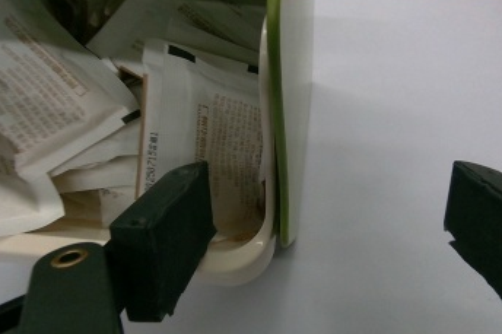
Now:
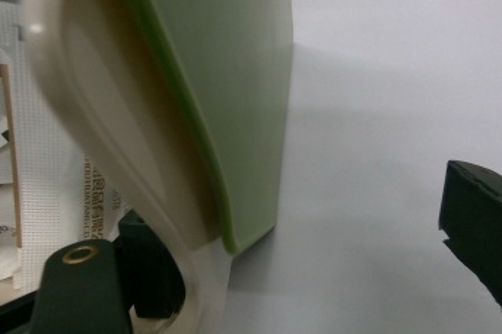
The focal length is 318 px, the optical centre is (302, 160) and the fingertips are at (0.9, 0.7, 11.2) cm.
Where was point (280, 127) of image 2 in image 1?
[303, 155]
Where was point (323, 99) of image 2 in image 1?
[336, 132]
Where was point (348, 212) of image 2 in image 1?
[357, 228]
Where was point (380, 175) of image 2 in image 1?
[385, 198]
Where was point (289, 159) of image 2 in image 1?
[308, 182]
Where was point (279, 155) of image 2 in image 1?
[301, 178]
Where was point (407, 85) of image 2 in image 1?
[408, 122]
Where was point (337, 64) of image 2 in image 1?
[348, 102]
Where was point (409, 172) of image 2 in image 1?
[410, 196]
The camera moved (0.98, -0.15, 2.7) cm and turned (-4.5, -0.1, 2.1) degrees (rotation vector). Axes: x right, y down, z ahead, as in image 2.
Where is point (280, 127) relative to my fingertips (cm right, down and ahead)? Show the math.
Same point in image 1: (303, 155)
Lens distortion: small
With the camera's turn undone = (303, 155) rotated by (4.5, 0.1, -2.1) degrees = (303, 130)
Disparity in x = 303 - 280 = 23 px
Pixels from centre = 303 - 302 = 1 px
Depth = (focal length * move right - pixels from centre * move ahead) / disparity = (318 * 0.98 - 1 * 2.7) / 23 = (311.64 - 2.7) / 23 = 308.94 / 23 = 13.4 cm
Right of the camera = (x - centre x) * depth / focal length = (280 - 302) * 13.4 / 318 = -0.9 cm
Down from the camera = (y - centre y) * depth / focal length = (127 - 160) * 13.4 / 318 = -1.4 cm
Offset = (right, down, depth) - fingertips = (-0.9, -1.4, 13.4) - (0.9, 0.7, 11.2) = (-1.8, -2.1, 2.2) cm
Between the fingers? no
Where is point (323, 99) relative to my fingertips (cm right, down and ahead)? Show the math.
Same point in image 1: (336, 132)
Lens distortion: small, but there's too little parallax to triangulate reliably
Estimated depth ~ 17.2 cm
Right of the camera = (x - centre x) * depth / focal length = (323 - 302) * 17.2 / 318 = 1.1 cm
Down from the camera = (y - centre y) * depth / focal length = (99 - 160) * 17.2 / 318 = -3.3 cm
Offset = (right, down, depth) - fingertips = (1.1, -3.3, 17.2) - (0.9, 0.7, 11.2) = (0.2, -4.0, 6.0) cm
Between the fingers? no
